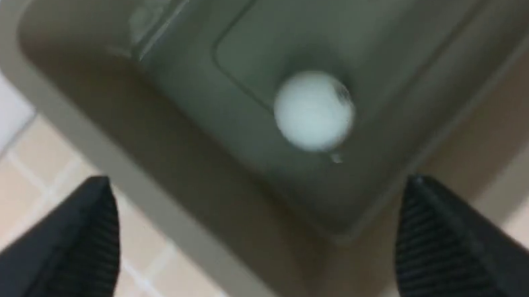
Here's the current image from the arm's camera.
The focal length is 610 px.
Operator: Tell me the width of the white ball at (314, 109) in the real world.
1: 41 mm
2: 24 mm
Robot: 1
